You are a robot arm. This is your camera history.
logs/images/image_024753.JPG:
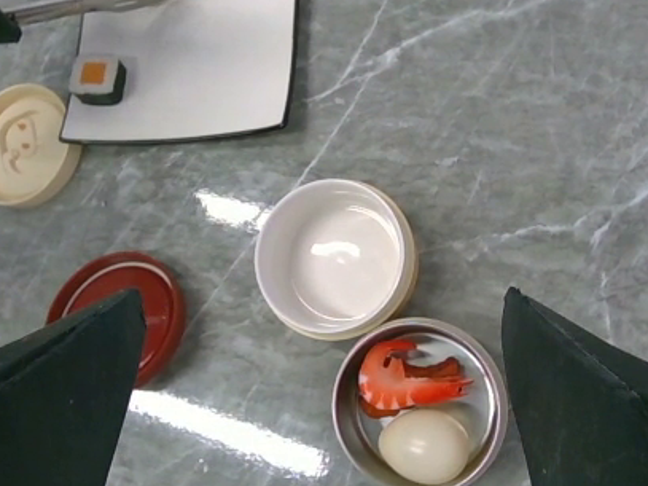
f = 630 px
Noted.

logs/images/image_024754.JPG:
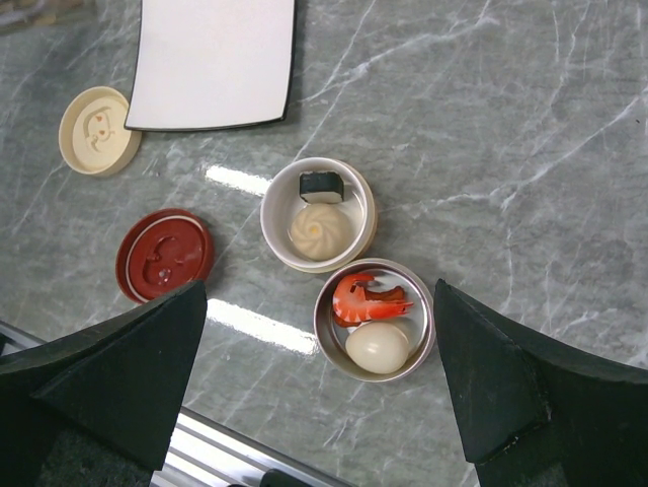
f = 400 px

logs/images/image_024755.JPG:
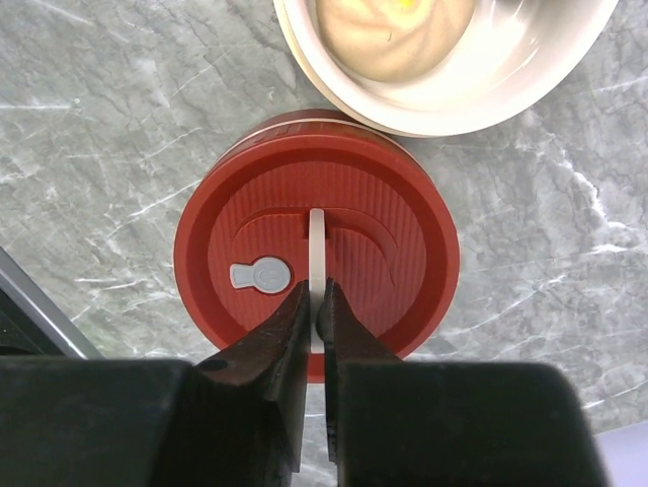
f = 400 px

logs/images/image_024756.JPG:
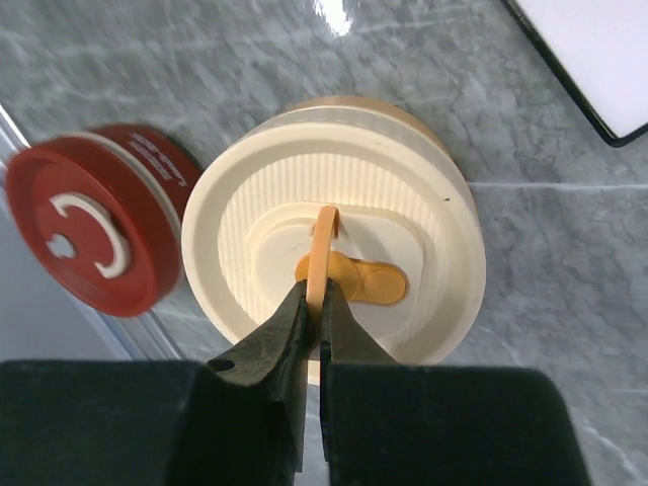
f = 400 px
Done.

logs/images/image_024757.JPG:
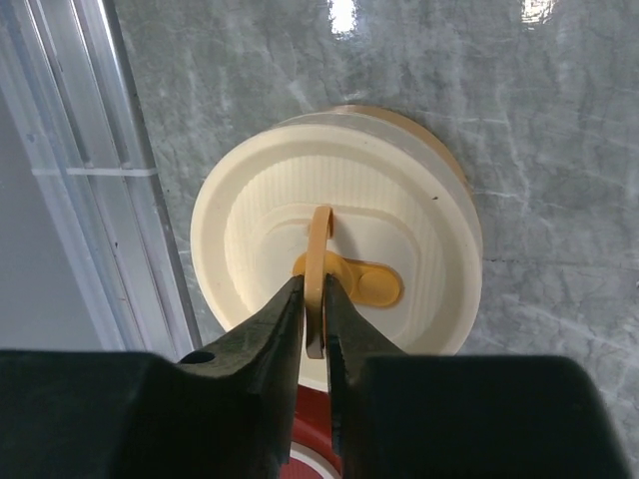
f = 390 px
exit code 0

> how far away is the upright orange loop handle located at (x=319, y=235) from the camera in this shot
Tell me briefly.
Estimated at 5.3 inches.
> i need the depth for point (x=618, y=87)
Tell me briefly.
Around 6.0 inches.
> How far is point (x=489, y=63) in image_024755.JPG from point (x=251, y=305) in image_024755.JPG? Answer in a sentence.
I'd say 5.5 inches.
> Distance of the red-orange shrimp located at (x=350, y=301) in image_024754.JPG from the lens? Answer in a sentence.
It's 14.9 inches away.
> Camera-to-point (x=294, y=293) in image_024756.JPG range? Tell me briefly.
Roughly 5.0 inches.
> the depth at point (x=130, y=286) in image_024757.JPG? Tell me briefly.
Maybe 11.1 inches.
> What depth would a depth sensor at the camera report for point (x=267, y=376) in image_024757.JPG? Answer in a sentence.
Point (x=267, y=376) in image_024757.JPG sits about 2.9 inches away.
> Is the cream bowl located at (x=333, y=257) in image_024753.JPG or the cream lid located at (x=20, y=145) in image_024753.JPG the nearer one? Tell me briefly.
Going with the cream bowl.
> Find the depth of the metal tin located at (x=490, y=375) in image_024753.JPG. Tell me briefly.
17.0 inches.
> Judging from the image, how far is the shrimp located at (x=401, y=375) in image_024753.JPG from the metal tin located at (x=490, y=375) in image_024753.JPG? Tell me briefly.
About 2.4 inches.
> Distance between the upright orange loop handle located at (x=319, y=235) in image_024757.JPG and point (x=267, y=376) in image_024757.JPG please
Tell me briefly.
Roughly 2.7 inches.
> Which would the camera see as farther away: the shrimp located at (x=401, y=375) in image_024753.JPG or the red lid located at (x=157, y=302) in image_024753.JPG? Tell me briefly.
The red lid, by depth.
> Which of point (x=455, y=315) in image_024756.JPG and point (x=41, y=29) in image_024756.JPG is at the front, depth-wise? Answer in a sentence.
Point (x=455, y=315) in image_024756.JPG is nearer the lens.
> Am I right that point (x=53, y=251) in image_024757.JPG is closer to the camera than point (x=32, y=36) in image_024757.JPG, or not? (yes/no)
No.
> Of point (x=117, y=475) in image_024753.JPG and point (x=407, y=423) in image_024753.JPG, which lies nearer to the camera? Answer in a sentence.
Point (x=407, y=423) in image_024753.JPG is closest.
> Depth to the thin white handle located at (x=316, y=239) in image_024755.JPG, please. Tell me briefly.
Depth: 5.8 inches.
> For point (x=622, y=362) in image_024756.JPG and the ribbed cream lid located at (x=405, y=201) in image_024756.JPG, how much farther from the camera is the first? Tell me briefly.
Estimated 3.4 inches.
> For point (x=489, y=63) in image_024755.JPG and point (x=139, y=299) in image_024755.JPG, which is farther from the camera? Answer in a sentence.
Point (x=139, y=299) in image_024755.JPG, it's more distant.
